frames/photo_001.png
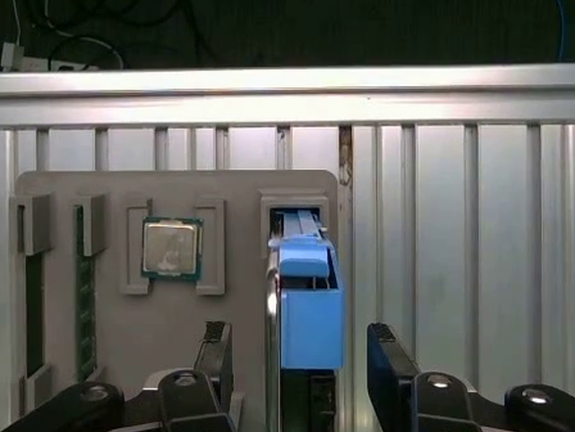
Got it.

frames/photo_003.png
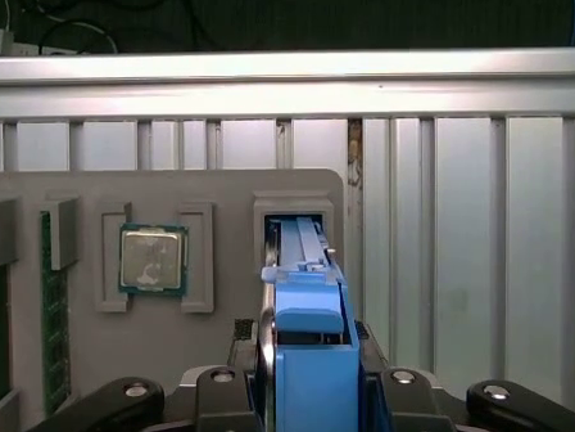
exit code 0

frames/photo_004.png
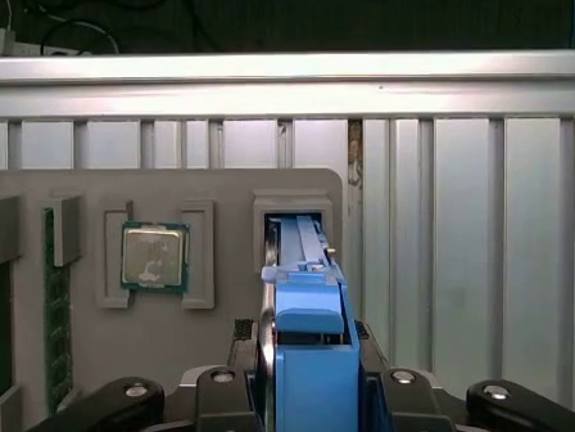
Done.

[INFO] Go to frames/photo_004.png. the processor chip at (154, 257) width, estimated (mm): 36
